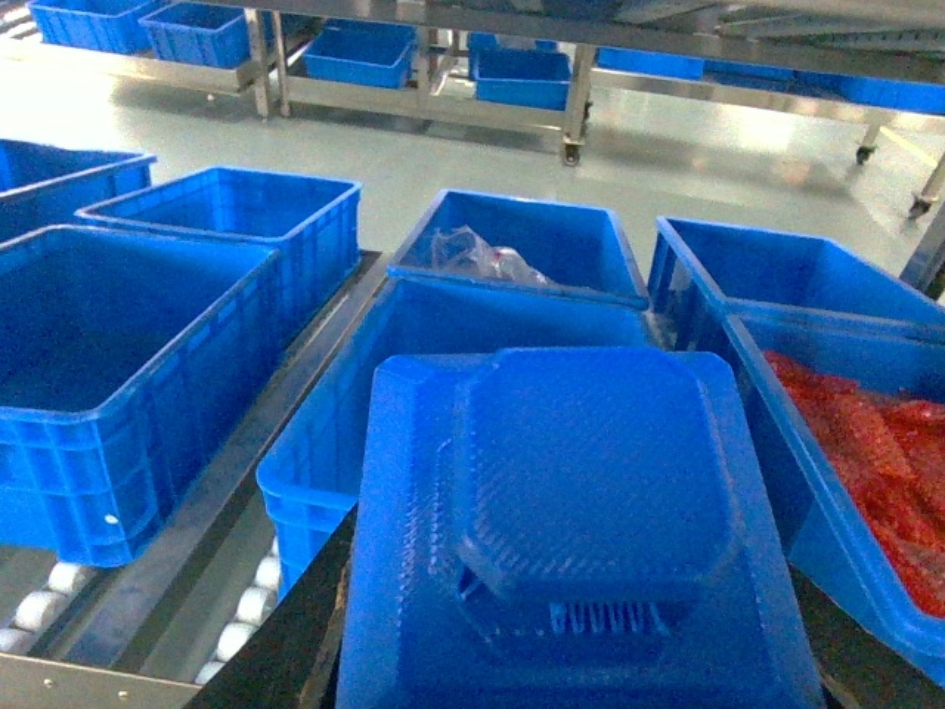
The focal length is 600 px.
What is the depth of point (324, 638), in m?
0.06
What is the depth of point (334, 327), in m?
0.94
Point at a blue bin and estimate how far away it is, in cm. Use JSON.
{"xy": [585, 242], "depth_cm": 118.1}
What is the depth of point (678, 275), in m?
0.98
